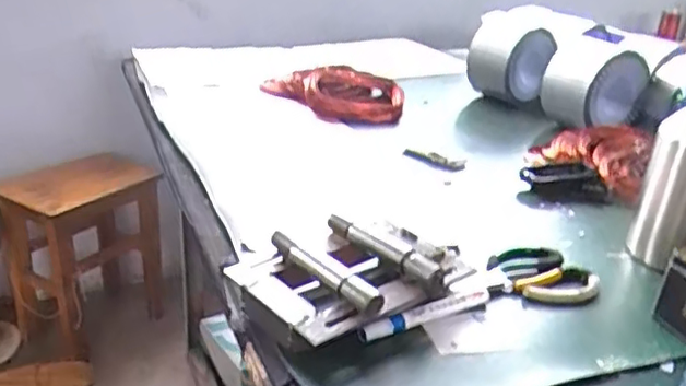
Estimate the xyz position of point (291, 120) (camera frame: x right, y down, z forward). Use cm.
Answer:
(-9.9, -13.8, 130.0)

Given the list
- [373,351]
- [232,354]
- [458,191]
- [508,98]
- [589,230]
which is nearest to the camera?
[373,351]

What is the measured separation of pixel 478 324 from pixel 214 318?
3.882 ft

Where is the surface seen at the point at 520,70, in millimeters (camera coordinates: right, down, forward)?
(352, -243, 1347)

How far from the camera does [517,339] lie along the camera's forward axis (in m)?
0.625

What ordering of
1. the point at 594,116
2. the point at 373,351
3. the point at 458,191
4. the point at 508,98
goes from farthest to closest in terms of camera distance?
the point at 508,98 > the point at 594,116 > the point at 458,191 > the point at 373,351

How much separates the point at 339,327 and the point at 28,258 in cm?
137.1

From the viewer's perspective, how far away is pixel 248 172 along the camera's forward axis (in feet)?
4.523

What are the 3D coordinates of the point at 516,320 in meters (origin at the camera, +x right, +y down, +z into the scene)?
(0.167, 0.123, 0.653)

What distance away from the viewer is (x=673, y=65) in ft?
3.981

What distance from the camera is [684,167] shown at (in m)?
0.740

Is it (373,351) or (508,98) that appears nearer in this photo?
(373,351)

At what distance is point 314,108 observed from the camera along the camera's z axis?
4.065ft

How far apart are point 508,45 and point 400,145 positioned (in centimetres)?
32.9

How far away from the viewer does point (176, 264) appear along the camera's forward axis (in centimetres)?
208.8

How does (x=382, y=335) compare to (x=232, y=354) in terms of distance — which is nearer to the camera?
(x=382, y=335)

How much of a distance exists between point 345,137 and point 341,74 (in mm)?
141

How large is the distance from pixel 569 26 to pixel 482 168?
0.616 metres

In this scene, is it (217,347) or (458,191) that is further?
(217,347)

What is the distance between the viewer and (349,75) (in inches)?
52.01

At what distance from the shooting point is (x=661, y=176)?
2.507ft

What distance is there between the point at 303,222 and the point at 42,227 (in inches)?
27.98

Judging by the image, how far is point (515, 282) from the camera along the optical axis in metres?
0.704
